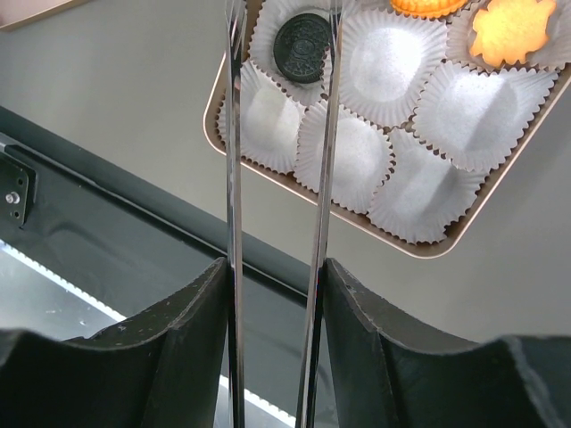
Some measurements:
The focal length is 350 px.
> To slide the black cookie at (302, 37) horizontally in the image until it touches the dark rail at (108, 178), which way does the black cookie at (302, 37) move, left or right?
Left.
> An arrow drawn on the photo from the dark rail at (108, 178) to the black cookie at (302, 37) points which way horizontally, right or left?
Right.
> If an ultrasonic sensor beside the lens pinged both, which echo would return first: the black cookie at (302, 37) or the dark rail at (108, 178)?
The black cookie.
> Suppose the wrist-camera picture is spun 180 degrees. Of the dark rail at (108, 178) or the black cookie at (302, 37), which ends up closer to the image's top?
The dark rail.
